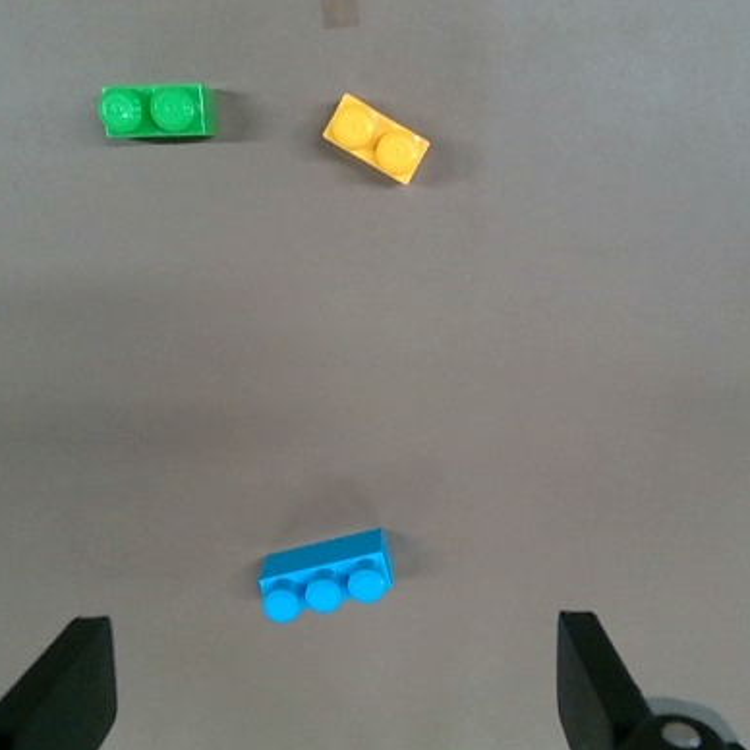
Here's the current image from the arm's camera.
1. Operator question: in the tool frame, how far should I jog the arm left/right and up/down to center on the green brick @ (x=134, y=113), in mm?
144 to the left; 177 up
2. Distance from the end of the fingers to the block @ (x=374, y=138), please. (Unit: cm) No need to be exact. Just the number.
37
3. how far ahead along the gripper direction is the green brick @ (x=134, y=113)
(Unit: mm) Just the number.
307
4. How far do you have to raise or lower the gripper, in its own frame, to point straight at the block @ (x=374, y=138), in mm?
165 up
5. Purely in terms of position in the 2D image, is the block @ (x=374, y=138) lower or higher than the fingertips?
higher
